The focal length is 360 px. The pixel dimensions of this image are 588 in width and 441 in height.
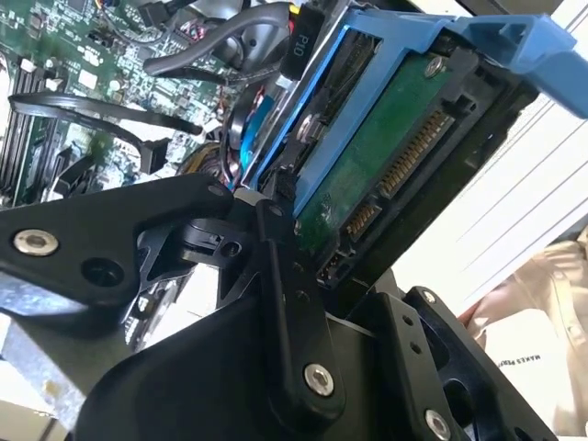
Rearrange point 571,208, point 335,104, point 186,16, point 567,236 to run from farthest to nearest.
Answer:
point 567,236 → point 571,208 → point 186,16 → point 335,104

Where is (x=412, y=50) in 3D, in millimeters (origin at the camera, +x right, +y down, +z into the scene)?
(35, -49, 104)

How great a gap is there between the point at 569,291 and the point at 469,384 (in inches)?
25.54

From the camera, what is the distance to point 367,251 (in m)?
0.105

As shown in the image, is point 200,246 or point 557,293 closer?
point 200,246

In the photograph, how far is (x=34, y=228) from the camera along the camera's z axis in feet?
0.214

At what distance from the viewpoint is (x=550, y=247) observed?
66.5cm

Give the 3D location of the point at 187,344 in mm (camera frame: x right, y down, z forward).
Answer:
(-19, 23, 66)

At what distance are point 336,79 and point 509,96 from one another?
91 mm

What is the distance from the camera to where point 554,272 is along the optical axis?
61.4 cm

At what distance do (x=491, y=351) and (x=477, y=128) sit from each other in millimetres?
637

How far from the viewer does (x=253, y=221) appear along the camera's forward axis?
110 mm

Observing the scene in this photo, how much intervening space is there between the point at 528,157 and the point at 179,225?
1.262 feet

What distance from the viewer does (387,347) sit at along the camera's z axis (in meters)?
0.086

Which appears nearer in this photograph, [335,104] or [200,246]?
[200,246]

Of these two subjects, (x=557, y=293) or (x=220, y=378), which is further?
(x=557, y=293)

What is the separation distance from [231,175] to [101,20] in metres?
0.166

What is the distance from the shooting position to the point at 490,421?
0.084m

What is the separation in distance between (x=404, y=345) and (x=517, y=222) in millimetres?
395

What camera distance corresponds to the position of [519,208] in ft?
1.298

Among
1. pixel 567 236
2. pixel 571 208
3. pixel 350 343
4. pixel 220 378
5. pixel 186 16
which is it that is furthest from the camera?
pixel 567 236

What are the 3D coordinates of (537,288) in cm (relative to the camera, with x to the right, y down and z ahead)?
(41.3, 11.6, 60.9)

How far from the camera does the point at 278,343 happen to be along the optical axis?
68mm
